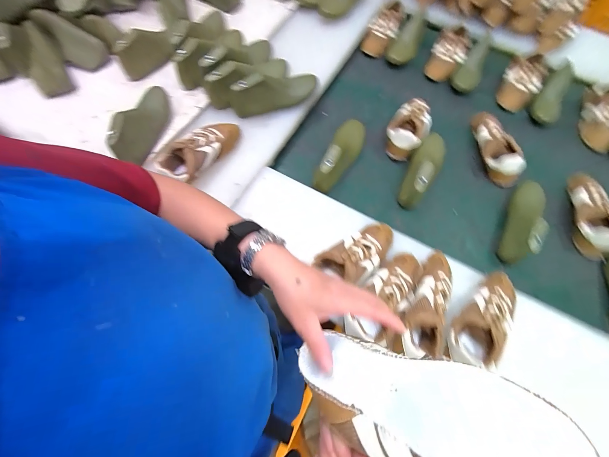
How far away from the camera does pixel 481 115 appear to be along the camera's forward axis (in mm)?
773

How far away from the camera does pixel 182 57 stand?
0.643m

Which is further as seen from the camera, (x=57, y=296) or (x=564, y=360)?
(x=564, y=360)

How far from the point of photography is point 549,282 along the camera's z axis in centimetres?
71.6

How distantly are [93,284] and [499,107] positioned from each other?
1115mm

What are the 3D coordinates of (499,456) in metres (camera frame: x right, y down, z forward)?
(0.145, 0.170, 0.191)

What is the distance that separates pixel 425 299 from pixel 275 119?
555 mm

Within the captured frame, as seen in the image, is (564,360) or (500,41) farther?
(500,41)

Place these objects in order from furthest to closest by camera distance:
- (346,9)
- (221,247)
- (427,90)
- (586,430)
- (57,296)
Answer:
(346,9) > (427,90) > (586,430) > (221,247) > (57,296)

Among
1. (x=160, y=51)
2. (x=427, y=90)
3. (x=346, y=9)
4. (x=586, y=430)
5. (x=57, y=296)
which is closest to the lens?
(x=57, y=296)

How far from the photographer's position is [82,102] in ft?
2.212

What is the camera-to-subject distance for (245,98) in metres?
0.662

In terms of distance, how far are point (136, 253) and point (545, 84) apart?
1.173 m

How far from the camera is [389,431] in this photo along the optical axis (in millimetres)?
226

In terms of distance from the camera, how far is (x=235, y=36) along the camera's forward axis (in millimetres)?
741

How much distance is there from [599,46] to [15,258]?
1.482 metres

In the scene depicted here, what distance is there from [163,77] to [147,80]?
0.169ft

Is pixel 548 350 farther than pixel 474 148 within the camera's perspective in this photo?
No

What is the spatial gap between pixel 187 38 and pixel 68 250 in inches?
28.51

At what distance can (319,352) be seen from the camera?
25.1 cm

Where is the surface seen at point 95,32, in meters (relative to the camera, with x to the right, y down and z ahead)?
(-0.559, -0.524, 0.685)

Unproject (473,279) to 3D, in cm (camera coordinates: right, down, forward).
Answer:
(37.1, 11.3, 56.4)

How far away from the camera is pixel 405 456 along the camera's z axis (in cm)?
21.5
